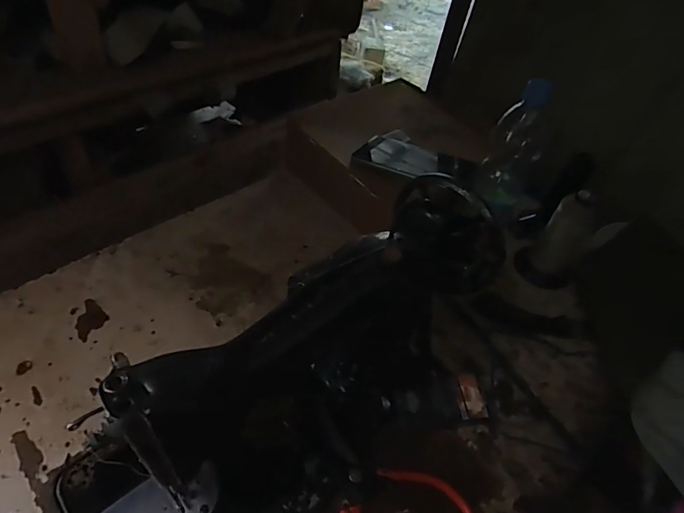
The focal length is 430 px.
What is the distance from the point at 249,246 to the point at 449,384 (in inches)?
12.67

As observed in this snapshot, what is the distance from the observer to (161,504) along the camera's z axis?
1.247ft

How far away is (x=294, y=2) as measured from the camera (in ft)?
2.419

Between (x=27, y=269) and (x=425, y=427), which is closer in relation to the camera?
(x=425, y=427)

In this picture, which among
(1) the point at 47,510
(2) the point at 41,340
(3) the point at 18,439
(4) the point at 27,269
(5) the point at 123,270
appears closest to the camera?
(1) the point at 47,510

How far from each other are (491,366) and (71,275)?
52.2cm

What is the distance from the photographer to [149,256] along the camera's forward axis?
568 mm

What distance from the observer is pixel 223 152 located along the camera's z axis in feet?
2.509

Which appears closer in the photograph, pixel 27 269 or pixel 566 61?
pixel 27 269

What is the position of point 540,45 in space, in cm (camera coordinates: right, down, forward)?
(34.6, -36.9, 74.3)

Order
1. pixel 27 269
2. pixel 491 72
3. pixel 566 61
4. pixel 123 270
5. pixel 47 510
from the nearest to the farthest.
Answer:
pixel 47 510 < pixel 123 270 < pixel 27 269 < pixel 566 61 < pixel 491 72

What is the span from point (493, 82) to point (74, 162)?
735 mm

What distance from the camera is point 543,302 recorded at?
57.4 cm

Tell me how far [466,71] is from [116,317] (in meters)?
0.764

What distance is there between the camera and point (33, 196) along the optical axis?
0.582 meters

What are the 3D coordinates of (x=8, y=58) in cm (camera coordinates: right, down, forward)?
(-47.0, -27.9, 60.1)

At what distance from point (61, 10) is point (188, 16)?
0.209 m

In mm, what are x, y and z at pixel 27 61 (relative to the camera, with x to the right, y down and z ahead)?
(-450, -278, 608)

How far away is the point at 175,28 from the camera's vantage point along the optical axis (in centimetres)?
65.6

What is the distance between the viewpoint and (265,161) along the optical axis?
83.3 cm

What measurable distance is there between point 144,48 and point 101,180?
202mm

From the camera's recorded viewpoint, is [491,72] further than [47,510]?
Yes

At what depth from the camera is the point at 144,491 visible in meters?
0.386
